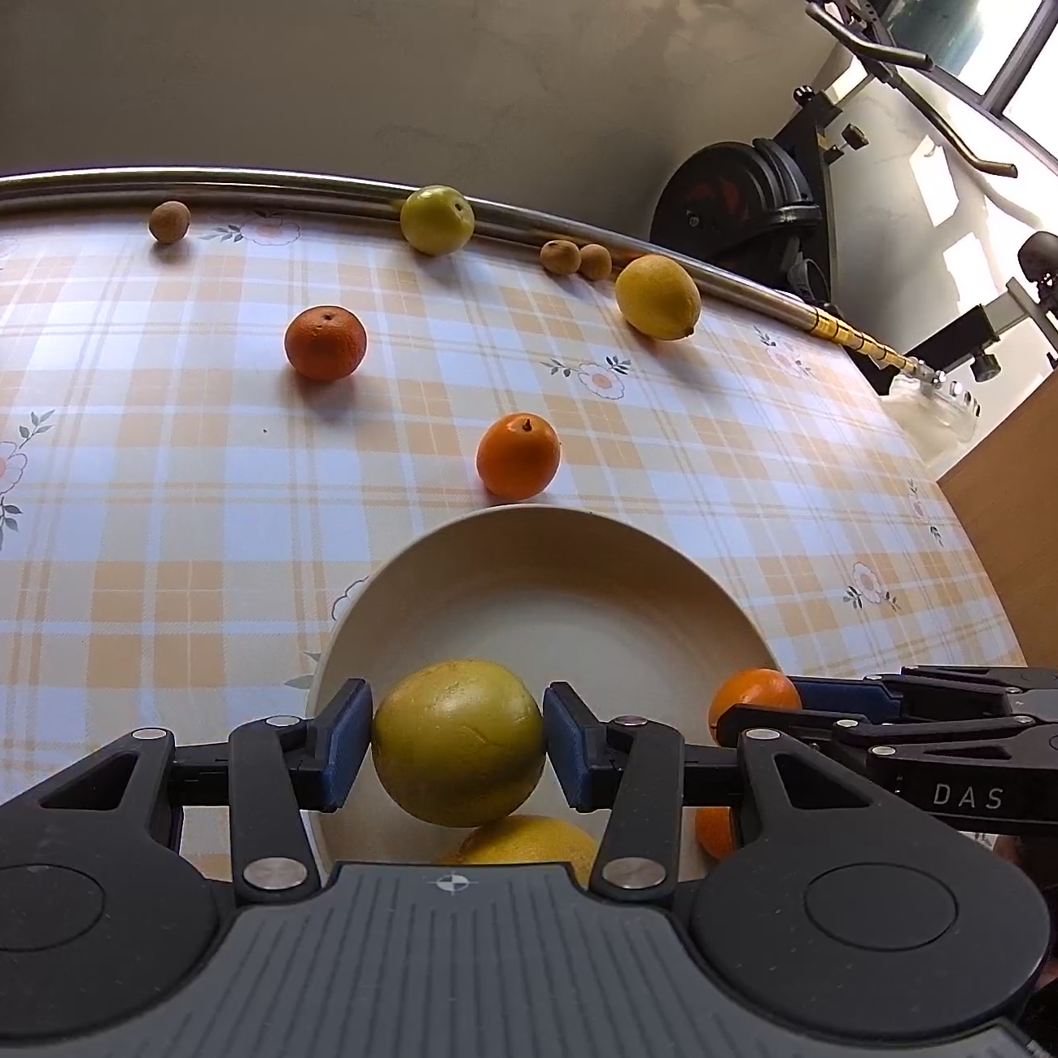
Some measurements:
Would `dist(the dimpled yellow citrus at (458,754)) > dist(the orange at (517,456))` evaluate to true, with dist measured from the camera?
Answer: No.
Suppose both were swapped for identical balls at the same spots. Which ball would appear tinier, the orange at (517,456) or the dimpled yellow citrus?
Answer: The orange.
